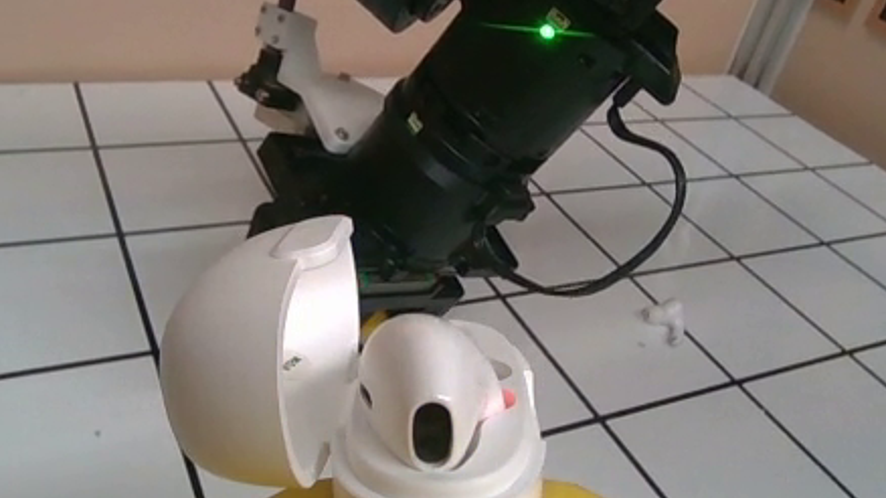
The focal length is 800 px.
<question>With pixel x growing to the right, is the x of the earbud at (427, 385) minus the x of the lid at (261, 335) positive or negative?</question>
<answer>positive</answer>
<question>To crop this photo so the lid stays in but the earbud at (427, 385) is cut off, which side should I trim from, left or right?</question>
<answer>right</answer>
